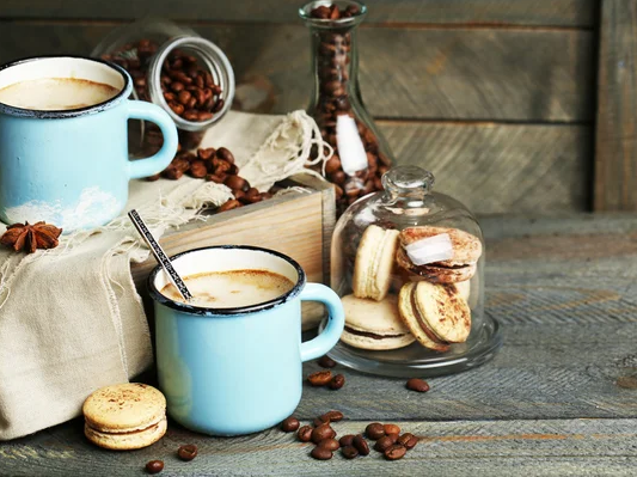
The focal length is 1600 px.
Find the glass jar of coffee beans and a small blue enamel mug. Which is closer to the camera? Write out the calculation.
Glass jar of coffee beans: at (171, 79), depth ≈ 98.2 cm
Small blue enamel mug: at (237, 344), depth ≈ 84.3 cm
Compare the depths: 84.3 < 98.2
Closer to the camera: small blue enamel mug
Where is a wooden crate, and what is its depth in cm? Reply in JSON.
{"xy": [265, 230], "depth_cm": 95.2}
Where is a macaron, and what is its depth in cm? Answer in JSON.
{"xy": [124, 416], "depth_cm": 84.6}
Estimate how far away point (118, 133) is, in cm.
90.4
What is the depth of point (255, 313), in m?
0.839
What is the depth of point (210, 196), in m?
0.951
